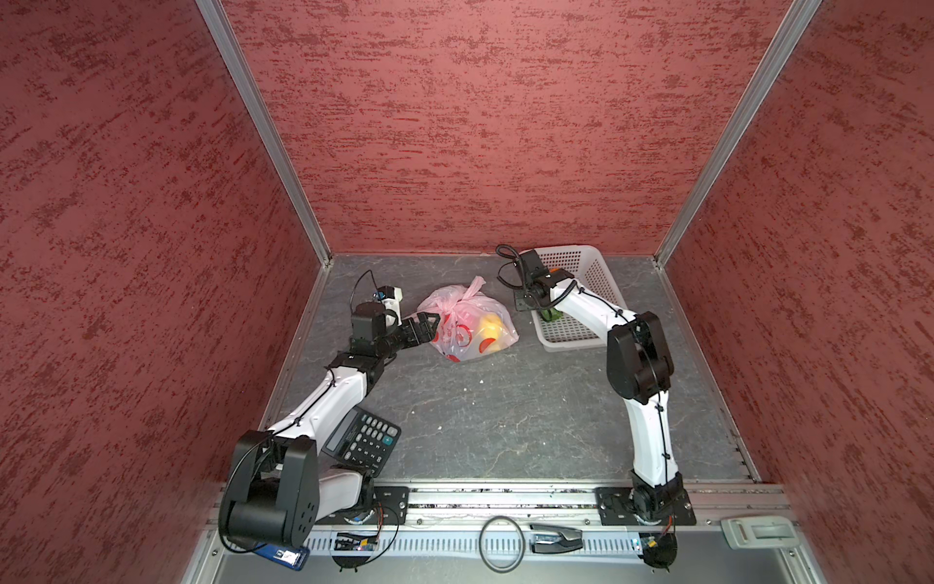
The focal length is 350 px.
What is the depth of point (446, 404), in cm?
90.0
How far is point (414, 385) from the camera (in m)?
0.934
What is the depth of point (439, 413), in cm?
88.6
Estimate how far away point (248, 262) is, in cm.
86.0
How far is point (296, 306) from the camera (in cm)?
109.2
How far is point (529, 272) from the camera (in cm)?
81.1
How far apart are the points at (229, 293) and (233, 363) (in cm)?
16.1
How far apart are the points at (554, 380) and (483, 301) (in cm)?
29.1
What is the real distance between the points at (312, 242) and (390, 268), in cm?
27.9
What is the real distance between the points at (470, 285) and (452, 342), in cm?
18.7
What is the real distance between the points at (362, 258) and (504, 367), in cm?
63.7
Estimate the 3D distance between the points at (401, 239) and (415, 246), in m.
0.056
